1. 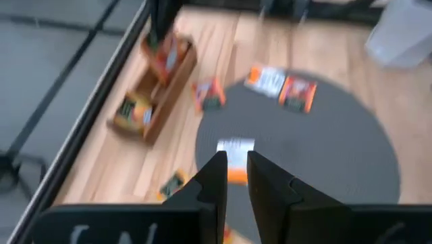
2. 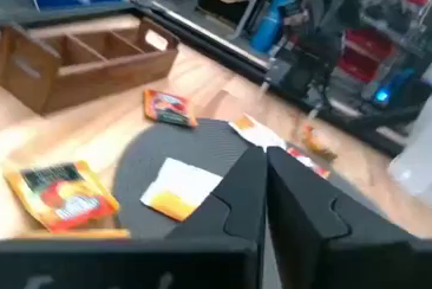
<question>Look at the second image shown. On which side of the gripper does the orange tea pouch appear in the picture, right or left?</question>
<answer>Left</answer>
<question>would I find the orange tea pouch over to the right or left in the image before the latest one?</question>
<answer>Right</answer>
